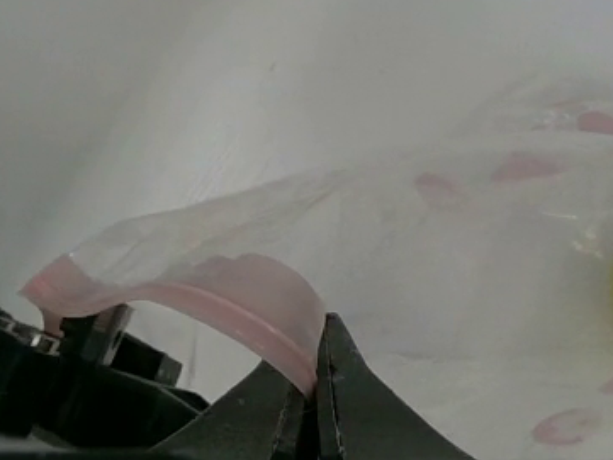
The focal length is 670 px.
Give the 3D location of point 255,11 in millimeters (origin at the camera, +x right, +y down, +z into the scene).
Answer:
(-35, -152, 463)

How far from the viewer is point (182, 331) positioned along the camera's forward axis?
44.9 centimetres

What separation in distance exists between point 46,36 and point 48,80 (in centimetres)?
3.5

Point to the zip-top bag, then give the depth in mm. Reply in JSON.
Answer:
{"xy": [535, 248], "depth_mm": 394}

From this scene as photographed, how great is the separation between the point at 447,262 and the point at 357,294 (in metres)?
0.059

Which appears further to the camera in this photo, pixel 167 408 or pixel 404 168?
pixel 404 168

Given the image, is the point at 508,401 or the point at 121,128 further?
the point at 121,128

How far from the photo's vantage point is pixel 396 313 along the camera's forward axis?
412 mm

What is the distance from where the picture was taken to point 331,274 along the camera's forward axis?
0.416 meters

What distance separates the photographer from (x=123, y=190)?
0.481m

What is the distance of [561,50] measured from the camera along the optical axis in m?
0.399

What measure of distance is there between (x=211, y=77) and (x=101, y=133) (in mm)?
93

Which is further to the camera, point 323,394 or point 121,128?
point 121,128

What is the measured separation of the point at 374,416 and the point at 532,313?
1.079ft

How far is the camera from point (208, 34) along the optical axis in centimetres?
47.2

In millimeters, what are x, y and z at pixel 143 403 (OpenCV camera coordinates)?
(-43, 46, 177)

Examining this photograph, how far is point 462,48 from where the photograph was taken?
1.369 ft

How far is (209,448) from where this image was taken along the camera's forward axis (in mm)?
75
